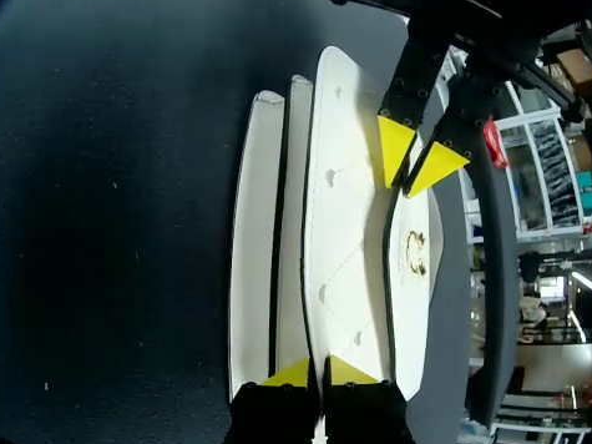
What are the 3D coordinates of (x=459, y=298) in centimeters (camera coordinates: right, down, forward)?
(25.1, 11.2, 33.7)

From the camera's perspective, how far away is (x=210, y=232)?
0.131 meters

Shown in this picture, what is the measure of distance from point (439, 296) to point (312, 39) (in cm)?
33.0

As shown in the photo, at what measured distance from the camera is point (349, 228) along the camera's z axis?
113mm

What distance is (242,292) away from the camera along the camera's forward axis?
133mm

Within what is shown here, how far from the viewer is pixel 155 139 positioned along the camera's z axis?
0.120 metres

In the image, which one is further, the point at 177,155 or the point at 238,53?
the point at 238,53

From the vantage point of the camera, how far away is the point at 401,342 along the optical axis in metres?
0.128

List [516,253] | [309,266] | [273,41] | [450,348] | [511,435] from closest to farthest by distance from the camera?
[309,266]
[273,41]
[450,348]
[516,253]
[511,435]

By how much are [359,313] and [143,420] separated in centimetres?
12.2

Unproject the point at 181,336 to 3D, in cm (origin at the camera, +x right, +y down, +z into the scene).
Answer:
(-5.7, 5.3, 11.0)

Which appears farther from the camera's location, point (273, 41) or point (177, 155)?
point (273, 41)

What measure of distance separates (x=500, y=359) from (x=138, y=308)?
3.489ft

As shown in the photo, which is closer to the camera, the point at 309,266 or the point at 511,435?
the point at 309,266

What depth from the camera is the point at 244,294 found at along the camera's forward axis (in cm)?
13.4

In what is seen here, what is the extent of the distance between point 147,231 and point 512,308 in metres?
1.260

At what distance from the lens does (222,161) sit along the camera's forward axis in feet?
0.467

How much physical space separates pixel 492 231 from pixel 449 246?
2.044 feet

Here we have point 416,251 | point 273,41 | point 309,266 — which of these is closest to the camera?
point 309,266

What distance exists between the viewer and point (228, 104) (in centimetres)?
15.1

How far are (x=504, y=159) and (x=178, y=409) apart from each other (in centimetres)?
146.6

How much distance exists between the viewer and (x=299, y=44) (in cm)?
20.4

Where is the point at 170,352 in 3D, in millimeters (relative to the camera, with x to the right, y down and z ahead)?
(-62, 60, 105)
